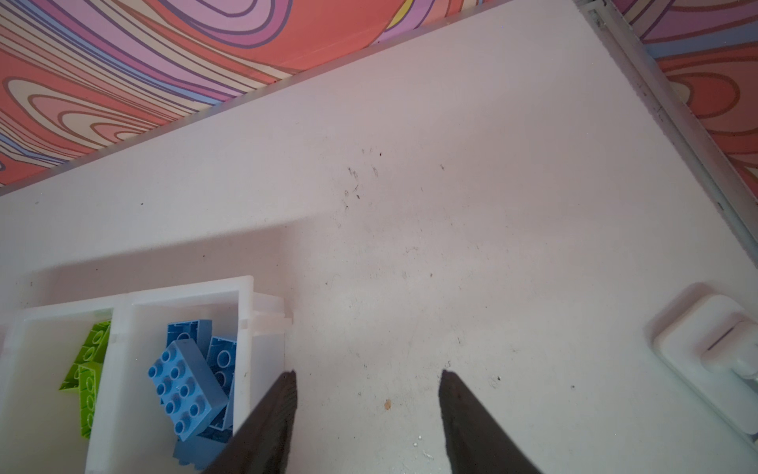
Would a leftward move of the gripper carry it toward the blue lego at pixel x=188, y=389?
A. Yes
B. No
A
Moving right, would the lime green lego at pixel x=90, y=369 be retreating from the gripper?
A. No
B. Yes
A
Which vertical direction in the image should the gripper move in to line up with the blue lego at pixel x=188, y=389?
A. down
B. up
A
